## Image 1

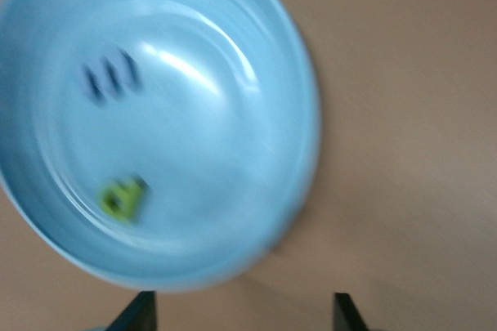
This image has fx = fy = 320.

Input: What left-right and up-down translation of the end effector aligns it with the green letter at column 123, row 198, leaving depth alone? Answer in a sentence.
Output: Shift it 3.1 in to the left and 2.2 in up.
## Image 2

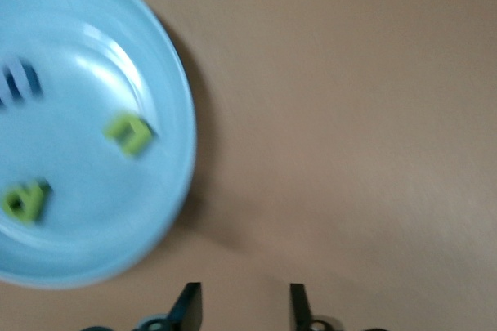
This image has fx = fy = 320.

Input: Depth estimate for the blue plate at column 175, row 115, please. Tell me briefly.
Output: About 7.6 in.
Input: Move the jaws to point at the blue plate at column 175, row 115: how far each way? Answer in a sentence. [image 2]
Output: That's 1.7 in to the left and 4.2 in up.
